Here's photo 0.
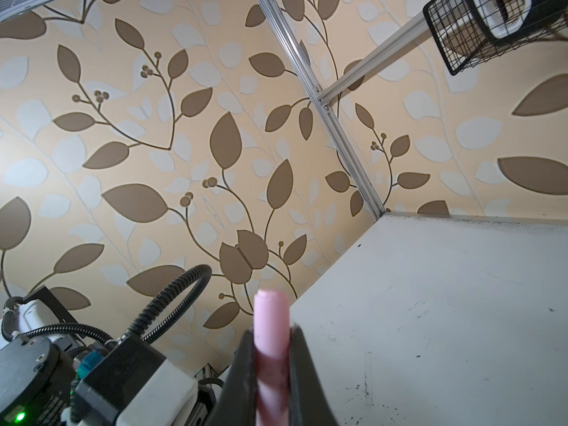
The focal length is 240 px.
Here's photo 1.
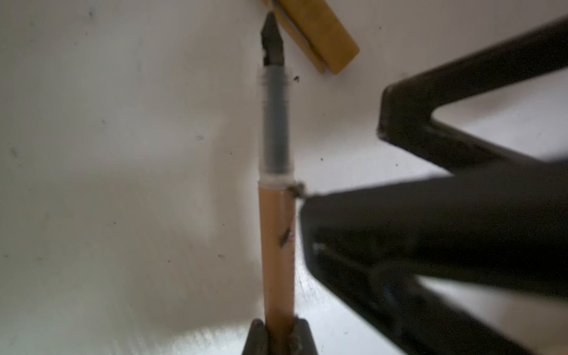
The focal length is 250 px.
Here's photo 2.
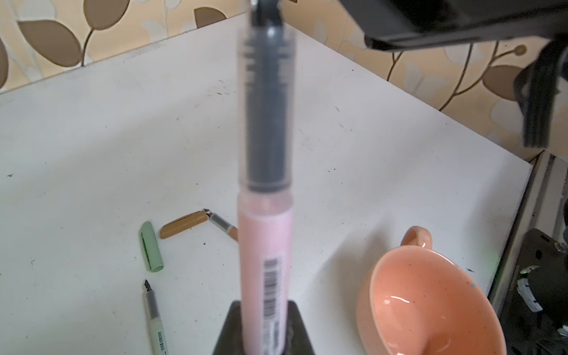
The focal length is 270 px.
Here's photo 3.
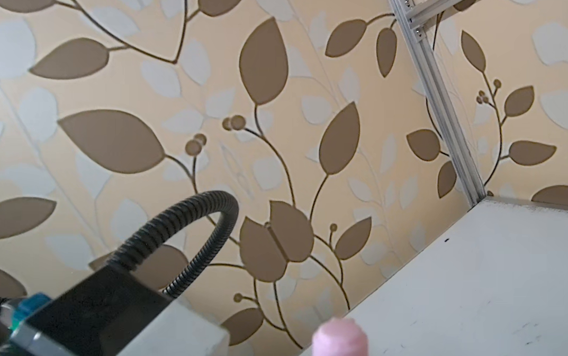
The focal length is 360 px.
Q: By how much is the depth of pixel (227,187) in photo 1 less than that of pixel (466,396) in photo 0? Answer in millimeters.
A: 227
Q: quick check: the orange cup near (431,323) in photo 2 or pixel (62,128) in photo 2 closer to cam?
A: orange cup near (431,323) in photo 2
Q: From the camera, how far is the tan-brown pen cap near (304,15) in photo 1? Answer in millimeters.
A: 99
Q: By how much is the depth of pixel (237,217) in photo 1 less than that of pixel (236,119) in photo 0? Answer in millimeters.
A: 600
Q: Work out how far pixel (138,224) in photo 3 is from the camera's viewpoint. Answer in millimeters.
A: 669
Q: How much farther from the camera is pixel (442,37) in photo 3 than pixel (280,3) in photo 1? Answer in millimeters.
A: 619
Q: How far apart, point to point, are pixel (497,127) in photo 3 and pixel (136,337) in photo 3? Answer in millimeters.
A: 776
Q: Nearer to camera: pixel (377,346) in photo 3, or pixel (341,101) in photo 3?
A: pixel (377,346) in photo 3
